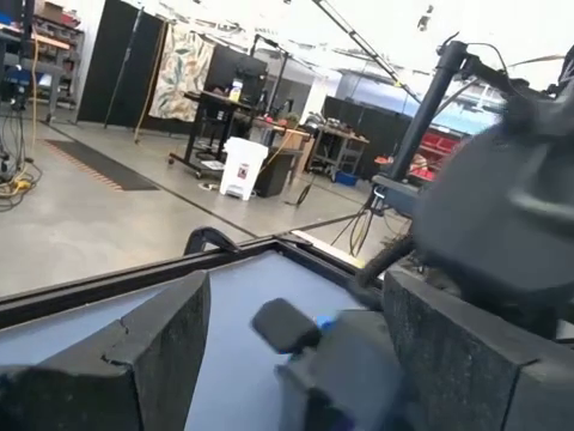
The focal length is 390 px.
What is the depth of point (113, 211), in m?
2.915
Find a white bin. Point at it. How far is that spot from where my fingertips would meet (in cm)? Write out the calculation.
Where the fingertips would meet: at (298, 286), depth ≈ 11.0 cm
White bin: at (248, 153), depth ≈ 408.6 cm
Ahead = object depth − fingertip depth = 408.6 − 11.0 = 397.6 cm
Right of the fingertips ≈ -16.6 cm
Down from the fingertips ≈ -70.2 cm
Distance = √(ahead² + right² + down²) = √(397.6² + (-16.6)² + (-70.2)²) = 404.1 cm
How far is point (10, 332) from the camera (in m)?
0.330
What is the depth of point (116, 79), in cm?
539.1
